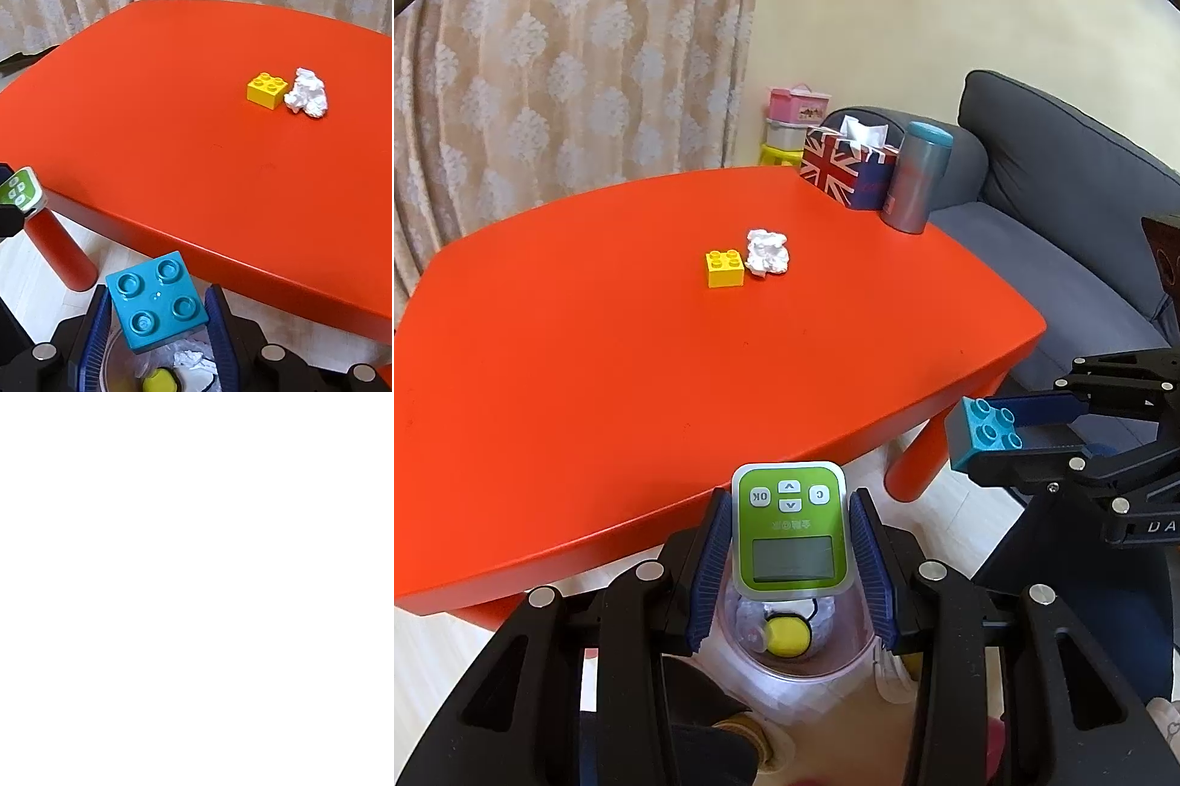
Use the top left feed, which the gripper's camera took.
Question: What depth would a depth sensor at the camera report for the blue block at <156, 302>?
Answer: Along the camera's viewing axis, the blue block at <156, 302> is 112 millimeters out.

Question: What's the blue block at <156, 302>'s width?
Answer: The real width of the blue block at <156, 302> is roughly 31 millimeters.

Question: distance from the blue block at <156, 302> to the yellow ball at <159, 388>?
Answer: The blue block at <156, 302> and the yellow ball at <159, 388> sit about 476 millimeters from each other.

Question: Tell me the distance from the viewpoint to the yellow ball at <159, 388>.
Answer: The scene depth at the yellow ball at <159, 388> is 499 millimeters.

